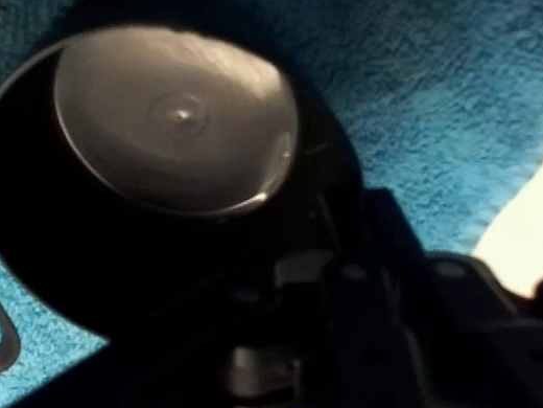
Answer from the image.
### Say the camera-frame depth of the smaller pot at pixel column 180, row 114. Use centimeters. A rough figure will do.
18 centimeters.

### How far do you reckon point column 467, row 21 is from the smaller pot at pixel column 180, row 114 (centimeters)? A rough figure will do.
7 centimeters.

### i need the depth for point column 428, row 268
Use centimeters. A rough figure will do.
13 centimeters.

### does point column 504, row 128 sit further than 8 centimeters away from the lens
Yes.

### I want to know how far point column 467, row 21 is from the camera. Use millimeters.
178 millimeters.

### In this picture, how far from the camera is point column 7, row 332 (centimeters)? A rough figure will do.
18 centimeters.

